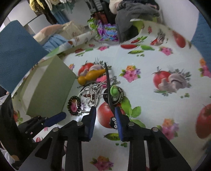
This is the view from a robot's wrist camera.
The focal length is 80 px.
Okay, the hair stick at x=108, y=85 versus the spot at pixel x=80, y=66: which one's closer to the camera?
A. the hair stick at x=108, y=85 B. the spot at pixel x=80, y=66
A
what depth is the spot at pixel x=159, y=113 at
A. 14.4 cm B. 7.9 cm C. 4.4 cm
A
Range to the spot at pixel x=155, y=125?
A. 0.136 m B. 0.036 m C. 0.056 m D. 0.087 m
A
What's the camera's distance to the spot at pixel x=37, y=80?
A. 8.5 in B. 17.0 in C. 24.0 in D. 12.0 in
D
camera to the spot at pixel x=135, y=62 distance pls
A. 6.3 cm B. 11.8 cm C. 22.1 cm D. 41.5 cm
C
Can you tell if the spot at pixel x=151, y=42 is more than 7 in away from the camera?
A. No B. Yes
B
